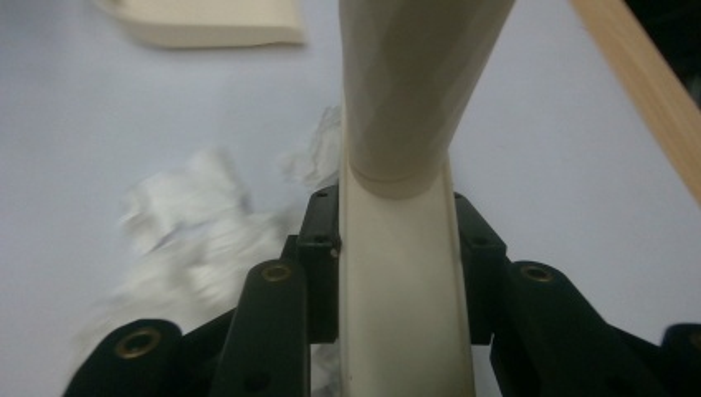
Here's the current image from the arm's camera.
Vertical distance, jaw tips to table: 2.2 in
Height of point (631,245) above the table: 0.0 in
